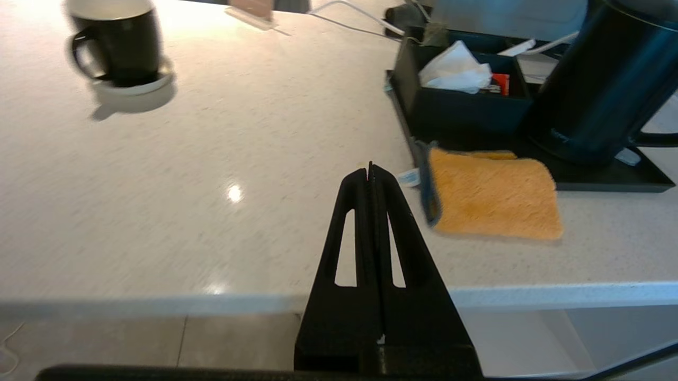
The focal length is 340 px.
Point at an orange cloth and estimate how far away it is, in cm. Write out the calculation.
Location: (492, 198)
Endpoints: (413, 185), (557, 201)
Span in the image = sqrt((557 - 413)**2 + (201 - 185)**2) = 145 px
True span ~ 15.9 cm
Depth = focal length * true span / span in the image = 340 * 15.9 / 145 = 37.3 cm
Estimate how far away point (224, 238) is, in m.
0.31
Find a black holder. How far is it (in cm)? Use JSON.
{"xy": [455, 108], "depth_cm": 44.4}
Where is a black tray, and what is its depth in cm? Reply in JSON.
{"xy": [609, 182], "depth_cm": 44.2}
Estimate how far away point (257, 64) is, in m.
0.52
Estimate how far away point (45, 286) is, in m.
0.26
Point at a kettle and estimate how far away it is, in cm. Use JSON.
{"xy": [604, 90], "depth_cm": 41.0}
